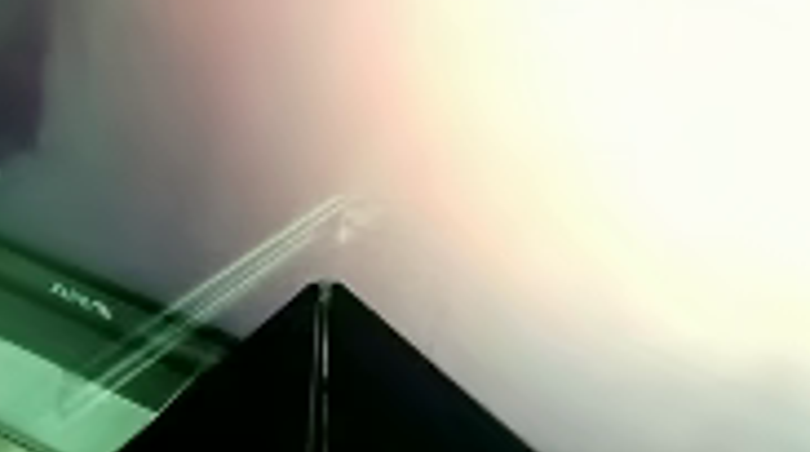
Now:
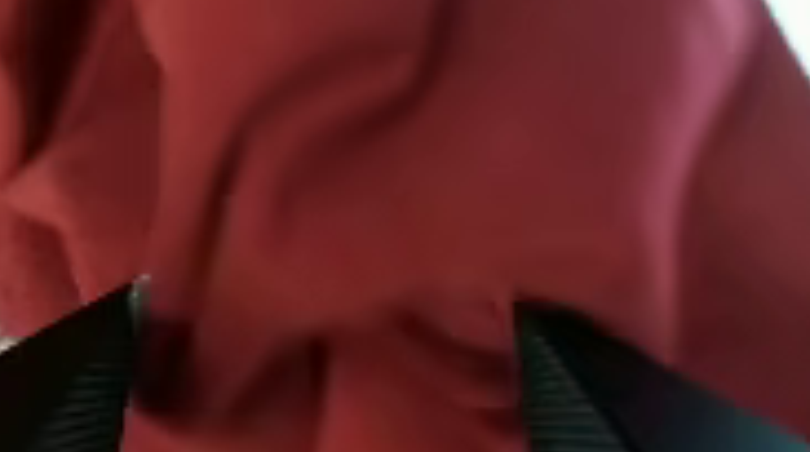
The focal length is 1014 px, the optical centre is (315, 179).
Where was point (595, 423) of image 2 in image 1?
on the gripper
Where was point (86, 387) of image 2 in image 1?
on the gripper
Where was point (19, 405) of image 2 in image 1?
on the gripper
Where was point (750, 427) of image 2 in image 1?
on the gripper
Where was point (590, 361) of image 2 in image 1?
on the gripper
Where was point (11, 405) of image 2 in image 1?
on the gripper
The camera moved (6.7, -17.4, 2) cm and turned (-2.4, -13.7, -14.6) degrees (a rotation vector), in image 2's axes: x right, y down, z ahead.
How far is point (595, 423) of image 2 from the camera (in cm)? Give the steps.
Match in image 1: it moves with the camera, so can't triangulate
Estimated depth ≈ 13.1 cm
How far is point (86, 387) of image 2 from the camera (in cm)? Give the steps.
Match in image 1: it moves with the camera, so can't triangulate
Estimated depth ≈ 14.1 cm
